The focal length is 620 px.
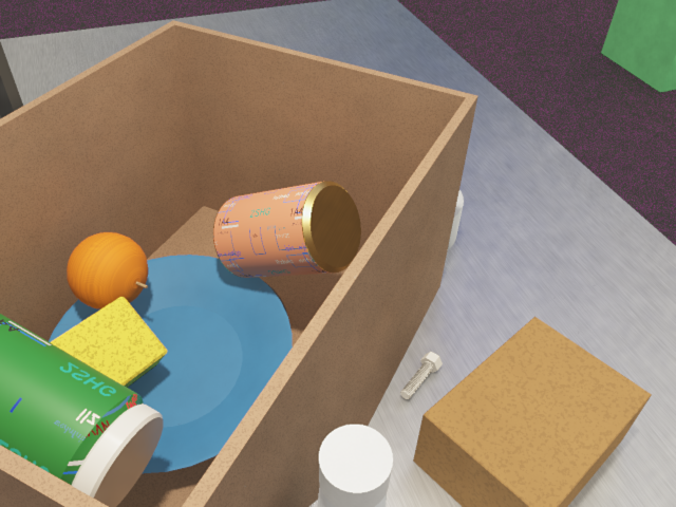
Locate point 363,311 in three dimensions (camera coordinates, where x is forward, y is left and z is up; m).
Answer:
(0.380, -0.016, -0.036)

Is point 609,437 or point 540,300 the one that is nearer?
point 609,437

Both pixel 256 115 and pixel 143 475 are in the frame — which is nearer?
pixel 143 475

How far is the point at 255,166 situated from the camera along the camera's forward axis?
647 millimetres

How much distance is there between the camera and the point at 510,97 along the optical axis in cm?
253.1

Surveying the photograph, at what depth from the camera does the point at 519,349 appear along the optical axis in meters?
0.50

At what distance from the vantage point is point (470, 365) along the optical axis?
57.0 cm

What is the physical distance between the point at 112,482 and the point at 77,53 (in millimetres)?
852

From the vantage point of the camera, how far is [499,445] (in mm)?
435

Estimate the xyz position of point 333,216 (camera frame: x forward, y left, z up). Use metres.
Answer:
(0.490, 0.004, 0.030)

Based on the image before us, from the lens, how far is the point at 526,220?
72.7 cm

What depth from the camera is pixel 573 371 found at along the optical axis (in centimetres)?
48.3

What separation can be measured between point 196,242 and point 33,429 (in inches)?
13.84

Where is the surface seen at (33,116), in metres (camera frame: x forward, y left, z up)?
(0.467, 0.231, 0.104)

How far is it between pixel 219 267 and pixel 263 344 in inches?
3.55

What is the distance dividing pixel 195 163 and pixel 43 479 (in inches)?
18.68

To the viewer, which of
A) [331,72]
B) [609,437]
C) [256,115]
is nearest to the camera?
[609,437]

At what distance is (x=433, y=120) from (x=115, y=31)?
0.78 m

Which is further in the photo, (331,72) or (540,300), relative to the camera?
(540,300)

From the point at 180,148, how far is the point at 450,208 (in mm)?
293

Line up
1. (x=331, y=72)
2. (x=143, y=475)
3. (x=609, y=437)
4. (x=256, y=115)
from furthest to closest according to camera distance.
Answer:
1. (x=256, y=115)
2. (x=331, y=72)
3. (x=143, y=475)
4. (x=609, y=437)

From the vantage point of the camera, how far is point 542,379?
0.48m

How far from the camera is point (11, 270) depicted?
49.6 centimetres
